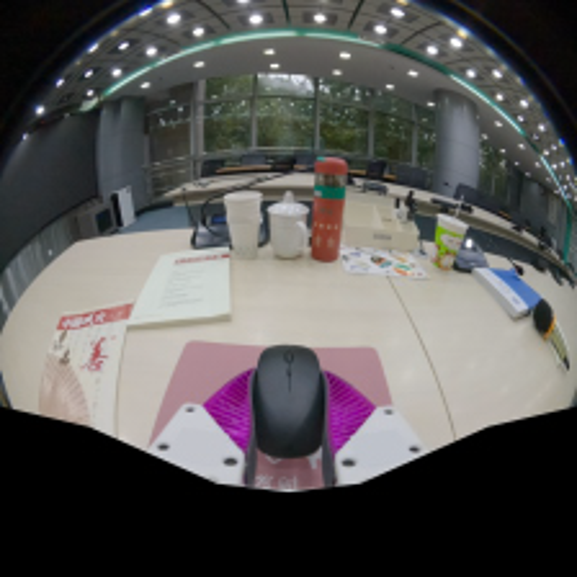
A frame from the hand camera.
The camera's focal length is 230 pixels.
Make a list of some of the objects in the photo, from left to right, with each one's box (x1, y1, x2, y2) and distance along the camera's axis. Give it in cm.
1. white paper document: [129, 247, 232, 327]; 39.2 cm
2. pink mouse pad: [149, 343, 392, 492]; 25.2 cm
3. white paper cup: [229, 214, 263, 260]; 47.3 cm
4. white lidded mug: [268, 191, 309, 258]; 44.2 cm
5. red bottle: [312, 157, 348, 263]; 39.8 cm
6. colorful sticker sheet: [340, 247, 428, 281]; 50.3 cm
7. beige box: [343, 196, 420, 252]; 57.4 cm
8. white paper cup: [433, 214, 469, 270]; 41.8 cm

